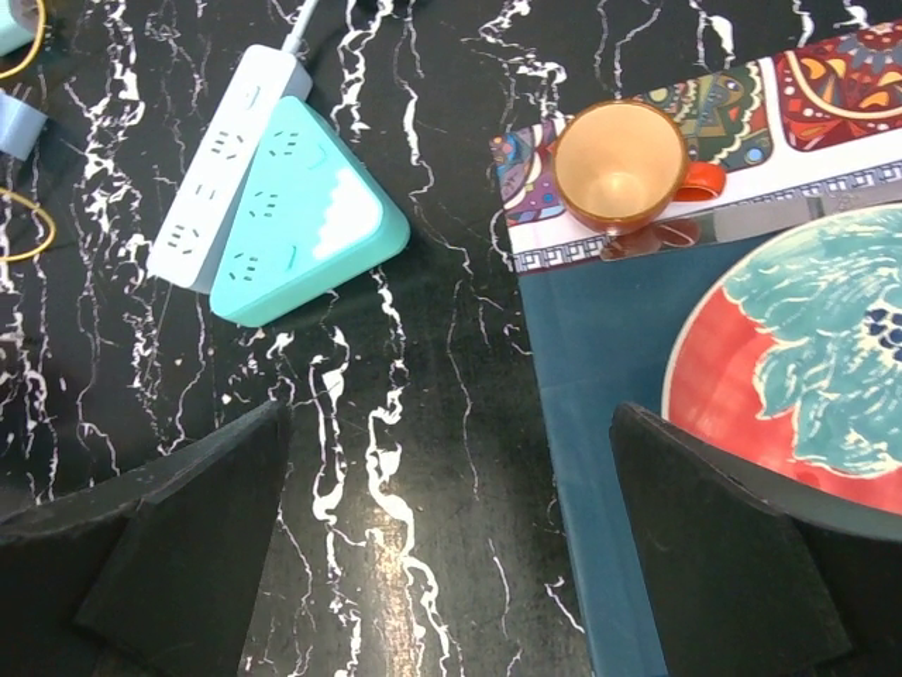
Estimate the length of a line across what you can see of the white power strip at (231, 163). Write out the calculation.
Real span ≈ 17.2 cm
Opposite edges: (172, 281), (287, 52)
Apparent span = √((287 − 172)² + (281 − 52)²) = 256 px
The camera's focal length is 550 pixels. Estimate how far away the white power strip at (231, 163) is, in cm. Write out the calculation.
Depth = focal length × real span ÷ apparent span = 550 × 17.2 ÷ 256 = 37.0 cm
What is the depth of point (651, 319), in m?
0.307
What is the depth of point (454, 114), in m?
0.362
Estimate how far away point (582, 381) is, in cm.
31.2
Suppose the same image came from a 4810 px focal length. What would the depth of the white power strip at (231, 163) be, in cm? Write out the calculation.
Depth = focal length × real span ÷ apparent span = 4810 × 17.2 ÷ 256 = 323.2 cm
